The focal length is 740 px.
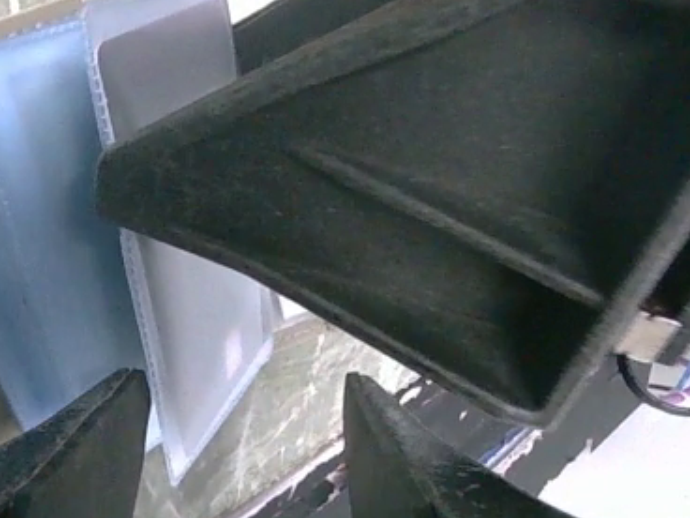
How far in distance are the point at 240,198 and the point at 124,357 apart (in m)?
0.06

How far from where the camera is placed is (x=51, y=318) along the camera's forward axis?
14.4 centimetres

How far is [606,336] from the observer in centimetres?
9.8

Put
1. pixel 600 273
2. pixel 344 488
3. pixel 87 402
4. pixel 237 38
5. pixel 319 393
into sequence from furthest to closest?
1. pixel 344 488
2. pixel 319 393
3. pixel 237 38
4. pixel 87 402
5. pixel 600 273

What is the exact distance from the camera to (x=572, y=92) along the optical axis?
9.4 centimetres

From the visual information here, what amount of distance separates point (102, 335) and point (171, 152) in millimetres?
57

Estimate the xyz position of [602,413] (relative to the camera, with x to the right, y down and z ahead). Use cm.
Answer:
(13.8, 8.4, 40.7)

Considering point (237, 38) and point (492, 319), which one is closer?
point (492, 319)

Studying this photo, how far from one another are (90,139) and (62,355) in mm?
45

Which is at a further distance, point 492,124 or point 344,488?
point 344,488

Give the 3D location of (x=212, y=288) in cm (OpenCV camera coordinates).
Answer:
(-2.9, 0.6, 15.8)

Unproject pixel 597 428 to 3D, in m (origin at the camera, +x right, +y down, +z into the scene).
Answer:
(0.136, 0.093, 0.408)

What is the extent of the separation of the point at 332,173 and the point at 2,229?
0.07 m

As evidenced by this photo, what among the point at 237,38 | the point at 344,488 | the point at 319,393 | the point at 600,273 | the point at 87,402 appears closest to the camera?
the point at 600,273

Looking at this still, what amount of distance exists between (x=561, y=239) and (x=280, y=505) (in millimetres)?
162

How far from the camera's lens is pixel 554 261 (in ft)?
0.33

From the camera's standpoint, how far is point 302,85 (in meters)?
0.10

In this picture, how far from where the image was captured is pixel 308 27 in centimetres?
15.8

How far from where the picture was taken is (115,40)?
122 millimetres

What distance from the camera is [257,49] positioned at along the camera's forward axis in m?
0.16

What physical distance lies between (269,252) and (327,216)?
12mm

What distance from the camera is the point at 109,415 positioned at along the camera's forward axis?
0.12 m

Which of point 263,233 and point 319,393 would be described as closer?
point 263,233
